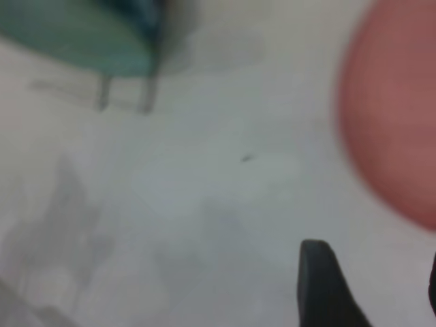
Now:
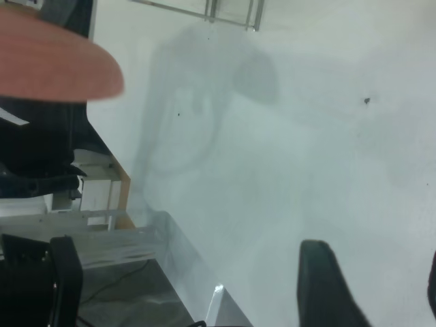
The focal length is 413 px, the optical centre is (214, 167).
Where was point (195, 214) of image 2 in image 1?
[86, 294]
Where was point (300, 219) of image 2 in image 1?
[198, 267]
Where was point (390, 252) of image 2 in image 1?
[275, 274]
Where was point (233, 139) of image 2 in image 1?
[126, 210]
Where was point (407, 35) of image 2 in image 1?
[264, 111]
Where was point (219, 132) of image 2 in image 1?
[111, 206]
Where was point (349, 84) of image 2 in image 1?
[227, 149]
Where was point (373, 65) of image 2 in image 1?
[243, 134]
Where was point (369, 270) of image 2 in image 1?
[261, 294]
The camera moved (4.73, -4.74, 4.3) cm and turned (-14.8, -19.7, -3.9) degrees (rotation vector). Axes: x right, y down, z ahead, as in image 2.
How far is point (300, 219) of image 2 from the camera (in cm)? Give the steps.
Same point in image 1: (198, 267)
Lens distortion: small
Corrected for the turn = (198, 267) rotated by (14.8, 19.7, 3.9) degrees = (340, 163)
Parallax in y = 163 - 219 = -56 px
Pixels from centre = 163 - 167 = -4 px
Depth = (focal length * move down - pixels from centre * move ahead) / parallax = (413 * (-4.74) - (-4) * 4.3) / (-56) = (-1957.62 - (-17.2)) / (-56) = -1940.42 / (-56) = 34.7 cm
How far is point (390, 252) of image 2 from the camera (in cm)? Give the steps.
Same point in image 1: (275, 274)
Lens distortion: small
Corrected for the turn = (275, 274) rotated by (14.8, 19.7, 3.9) degrees = (425, 179)
Parallax in y = 179 - 252 = -73 px
Pixels from centre = 179 - 167 = 12 px
Depth = (focal length * move down - pixels from centre * move ahead) / parallax = (413 * (-4.74) - 12 * 4.3) / (-73) = (-1957.62 - 51.6) / (-73) = -2009.22 / (-73) = 27.5 cm
